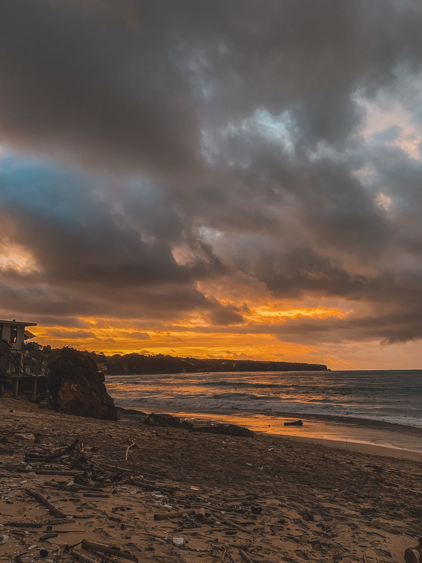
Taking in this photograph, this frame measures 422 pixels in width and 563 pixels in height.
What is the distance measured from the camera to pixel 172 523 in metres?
5.73

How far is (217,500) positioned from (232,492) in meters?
0.90

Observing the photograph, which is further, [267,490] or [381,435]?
[381,435]

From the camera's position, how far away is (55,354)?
27353 mm

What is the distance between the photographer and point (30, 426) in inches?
516

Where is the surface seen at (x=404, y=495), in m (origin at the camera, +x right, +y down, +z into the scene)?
(4.58, 5.10, 9.33)

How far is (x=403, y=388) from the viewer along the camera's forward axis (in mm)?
74951

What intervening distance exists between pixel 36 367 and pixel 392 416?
31251 millimetres

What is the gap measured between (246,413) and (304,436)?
15976mm

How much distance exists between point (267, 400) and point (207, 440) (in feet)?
127

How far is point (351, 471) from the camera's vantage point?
11.6 metres

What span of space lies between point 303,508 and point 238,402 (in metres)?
39.8

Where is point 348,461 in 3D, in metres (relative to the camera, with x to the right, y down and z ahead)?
(4.78, 6.25, 13.62)

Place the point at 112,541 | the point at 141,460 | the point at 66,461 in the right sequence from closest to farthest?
the point at 112,541, the point at 66,461, the point at 141,460

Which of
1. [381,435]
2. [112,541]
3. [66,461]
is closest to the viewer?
[112,541]

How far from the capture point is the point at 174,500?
6.78 m

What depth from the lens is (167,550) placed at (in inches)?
190

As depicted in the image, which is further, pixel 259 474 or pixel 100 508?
pixel 259 474

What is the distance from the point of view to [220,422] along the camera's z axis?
27914 mm

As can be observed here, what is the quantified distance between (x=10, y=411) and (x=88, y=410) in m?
6.05

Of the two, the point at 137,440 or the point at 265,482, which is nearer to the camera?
the point at 265,482

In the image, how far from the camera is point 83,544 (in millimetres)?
4456

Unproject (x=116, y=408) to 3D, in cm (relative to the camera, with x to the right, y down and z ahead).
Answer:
(-649, 873, 2659)
